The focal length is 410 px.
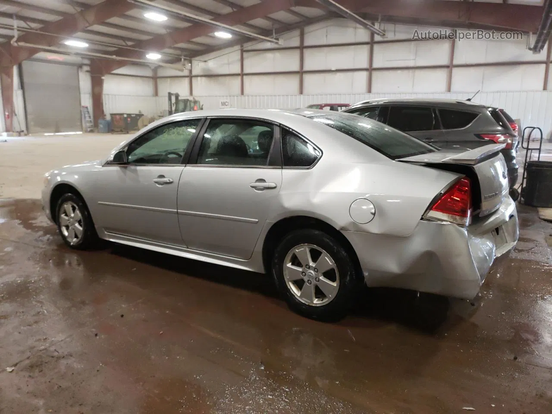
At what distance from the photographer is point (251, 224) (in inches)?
115

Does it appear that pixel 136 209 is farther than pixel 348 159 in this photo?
Yes

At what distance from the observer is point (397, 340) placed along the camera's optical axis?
2588 mm

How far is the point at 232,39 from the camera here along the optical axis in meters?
24.2

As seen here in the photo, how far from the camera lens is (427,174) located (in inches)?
93.7

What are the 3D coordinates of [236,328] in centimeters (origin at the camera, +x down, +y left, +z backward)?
(80, 26, -273)

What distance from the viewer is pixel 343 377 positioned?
2.21 metres

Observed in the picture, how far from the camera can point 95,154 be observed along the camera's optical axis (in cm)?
1264

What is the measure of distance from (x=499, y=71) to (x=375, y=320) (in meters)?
19.5

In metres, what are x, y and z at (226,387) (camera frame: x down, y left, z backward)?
(0.93, 0.26, -2.14)

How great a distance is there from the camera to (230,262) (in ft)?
10.4

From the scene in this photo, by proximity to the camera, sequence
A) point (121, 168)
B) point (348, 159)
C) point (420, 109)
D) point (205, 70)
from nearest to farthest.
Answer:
point (348, 159) < point (121, 168) < point (420, 109) < point (205, 70)

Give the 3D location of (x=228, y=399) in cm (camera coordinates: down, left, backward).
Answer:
(96, 23, -205)

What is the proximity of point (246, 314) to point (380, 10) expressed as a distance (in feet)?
58.4

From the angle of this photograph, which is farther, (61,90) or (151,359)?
(61,90)

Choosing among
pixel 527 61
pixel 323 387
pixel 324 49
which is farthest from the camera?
pixel 324 49

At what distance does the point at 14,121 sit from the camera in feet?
74.4

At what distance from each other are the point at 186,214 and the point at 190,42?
23788mm

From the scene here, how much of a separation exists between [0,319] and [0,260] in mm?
1404

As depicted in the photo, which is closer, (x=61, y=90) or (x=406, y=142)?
(x=406, y=142)

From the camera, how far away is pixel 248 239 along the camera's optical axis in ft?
9.76

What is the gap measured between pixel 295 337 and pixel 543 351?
1.47 m

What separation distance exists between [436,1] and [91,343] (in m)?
18.0
